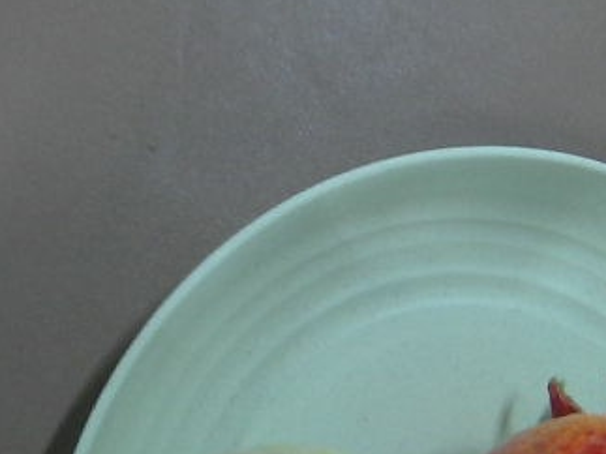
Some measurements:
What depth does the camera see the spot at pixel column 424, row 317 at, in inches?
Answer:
The camera is 9.5in from the spot at pixel column 424, row 317.
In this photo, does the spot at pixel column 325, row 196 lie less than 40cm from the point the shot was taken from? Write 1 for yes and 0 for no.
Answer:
1
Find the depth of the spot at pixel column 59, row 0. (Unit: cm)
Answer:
Maybe 23.6cm.
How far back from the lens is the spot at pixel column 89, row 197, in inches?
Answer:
Depth: 9.1in.
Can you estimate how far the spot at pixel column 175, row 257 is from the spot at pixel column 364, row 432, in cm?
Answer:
That's roughly 6.9cm.
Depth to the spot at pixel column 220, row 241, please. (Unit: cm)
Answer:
23.9cm, roughly.
